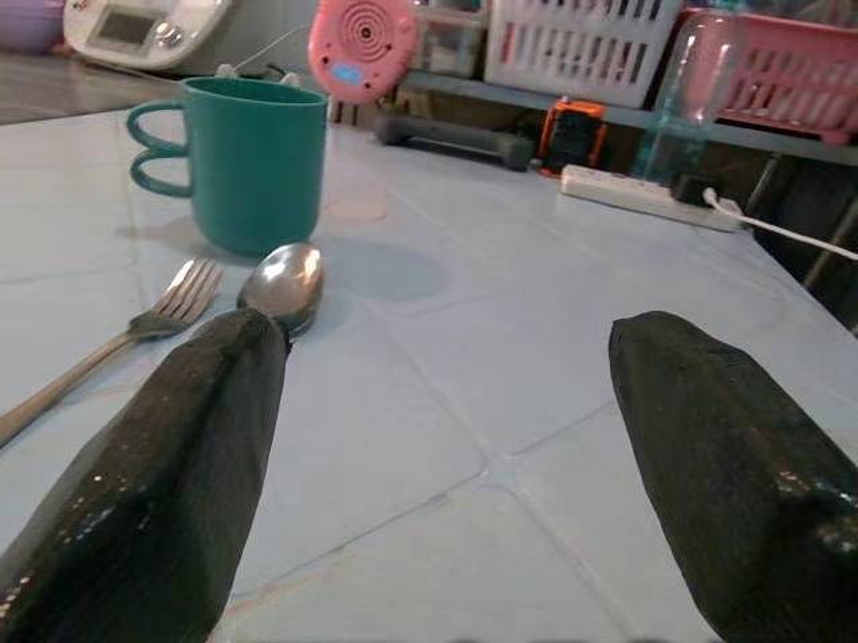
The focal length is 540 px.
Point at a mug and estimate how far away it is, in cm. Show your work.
Location: (255, 161)
Opposite edges: (136, 157), (322, 174)
Apparent size = √((322 − 136)² + (174 − 157)²) = 187 px
True size ≈ 10.3 cm
Depth = focal length × true size ÷ apparent size = 540 × 10.3 ÷ 187 = 29.7 cm
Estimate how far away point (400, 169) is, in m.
0.58
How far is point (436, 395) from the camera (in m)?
0.23
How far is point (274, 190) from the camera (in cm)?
29.9
